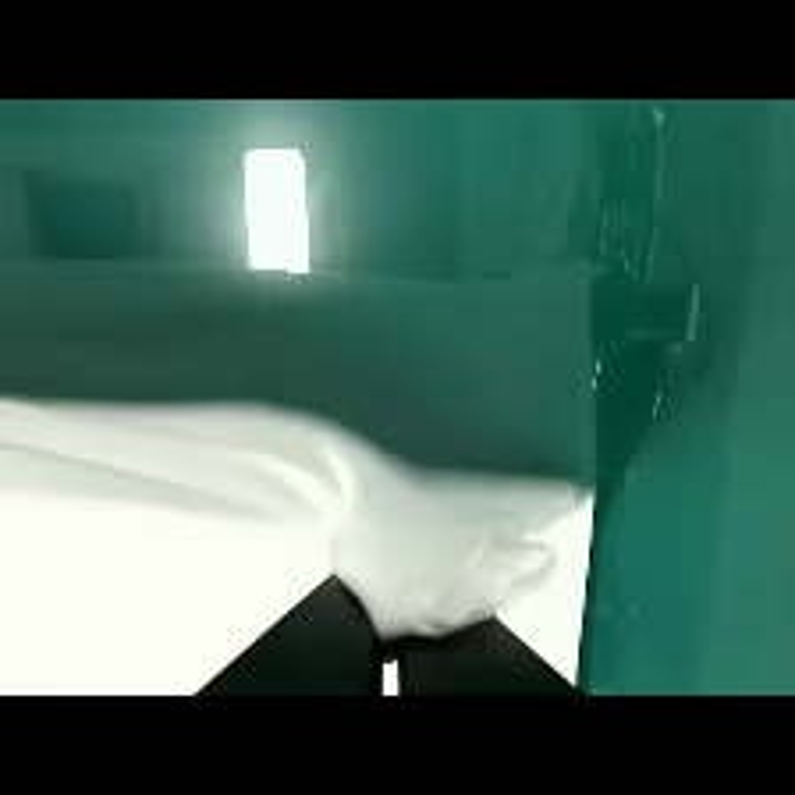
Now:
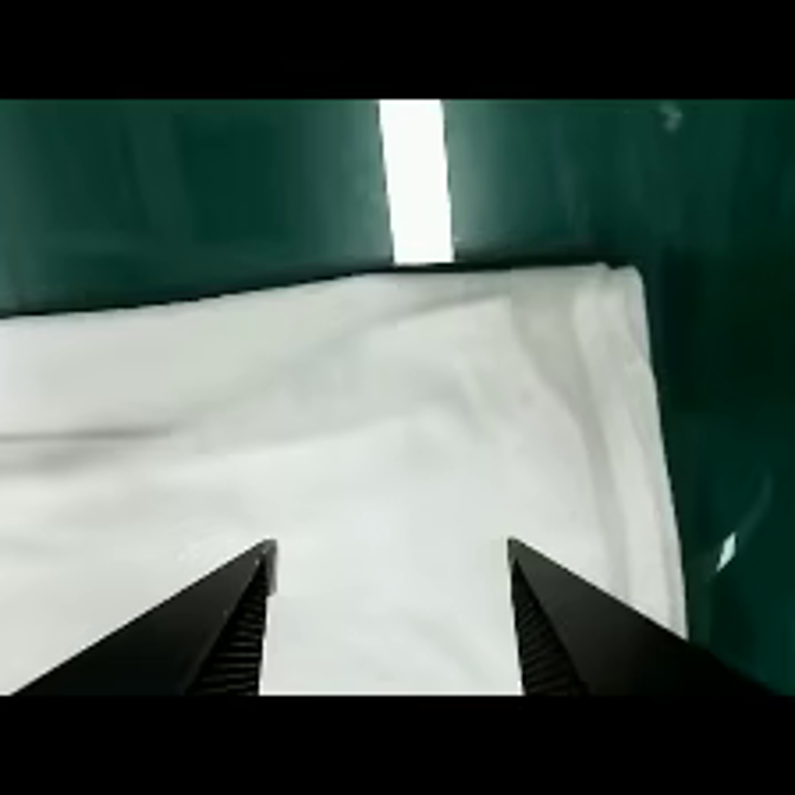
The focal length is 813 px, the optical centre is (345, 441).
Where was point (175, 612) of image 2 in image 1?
on the gripper
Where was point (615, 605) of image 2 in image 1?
on the gripper
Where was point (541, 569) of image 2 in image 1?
on the gripper
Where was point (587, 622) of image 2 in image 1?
on the gripper
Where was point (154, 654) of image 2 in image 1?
on the gripper
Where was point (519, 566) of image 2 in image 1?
on the gripper
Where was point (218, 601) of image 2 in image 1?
on the gripper
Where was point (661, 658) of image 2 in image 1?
on the gripper
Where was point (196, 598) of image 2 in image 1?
on the gripper
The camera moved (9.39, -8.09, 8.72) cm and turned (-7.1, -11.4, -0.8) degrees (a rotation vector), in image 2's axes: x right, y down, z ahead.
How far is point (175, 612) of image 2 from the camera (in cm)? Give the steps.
Same point in image 1: it moves with the camera, so can't triangulate
Depth ≈ 13.1 cm
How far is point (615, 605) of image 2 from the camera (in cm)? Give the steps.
Same point in image 1: it moves with the camera, so can't triangulate
Depth ≈ 13.3 cm
